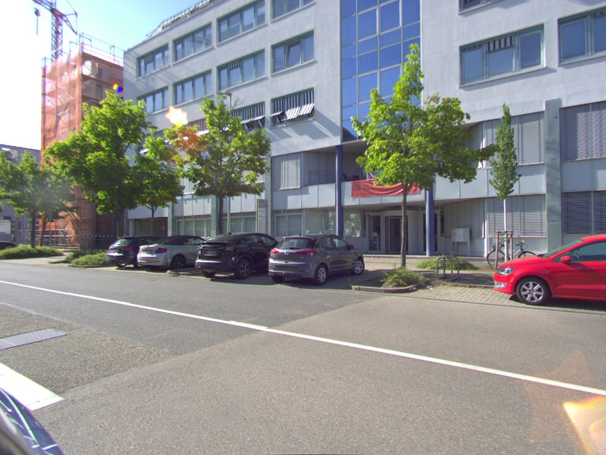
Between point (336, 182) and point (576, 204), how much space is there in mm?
12776

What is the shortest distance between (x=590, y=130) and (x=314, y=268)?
13152 millimetres

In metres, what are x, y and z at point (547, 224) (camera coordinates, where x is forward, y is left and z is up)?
(15.93, -10.58, 0.12)

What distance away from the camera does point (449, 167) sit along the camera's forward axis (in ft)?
36.8

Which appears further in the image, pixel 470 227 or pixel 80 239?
pixel 80 239

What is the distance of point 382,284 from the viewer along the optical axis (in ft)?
34.0

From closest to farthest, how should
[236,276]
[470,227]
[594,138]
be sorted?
[236,276], [594,138], [470,227]

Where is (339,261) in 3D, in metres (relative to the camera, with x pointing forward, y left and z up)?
(11.79, -1.14, -1.03)

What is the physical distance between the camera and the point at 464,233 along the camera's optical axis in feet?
61.2

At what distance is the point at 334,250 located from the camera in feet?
38.6

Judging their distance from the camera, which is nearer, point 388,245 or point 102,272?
point 102,272

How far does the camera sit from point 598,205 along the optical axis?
14.9 meters

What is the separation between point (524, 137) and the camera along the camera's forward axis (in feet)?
53.5

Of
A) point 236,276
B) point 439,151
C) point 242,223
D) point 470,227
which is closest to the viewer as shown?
point 439,151

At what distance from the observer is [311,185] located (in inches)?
933

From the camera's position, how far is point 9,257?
991 inches

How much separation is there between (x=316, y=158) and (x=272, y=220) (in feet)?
16.1

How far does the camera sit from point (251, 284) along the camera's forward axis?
462 inches

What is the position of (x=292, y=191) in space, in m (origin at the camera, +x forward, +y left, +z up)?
(24.19, 0.67, 2.23)

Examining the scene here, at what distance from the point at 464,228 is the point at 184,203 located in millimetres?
21362

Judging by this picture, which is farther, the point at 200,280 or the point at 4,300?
the point at 200,280

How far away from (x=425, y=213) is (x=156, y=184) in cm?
1488

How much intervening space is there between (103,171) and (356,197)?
43.7ft
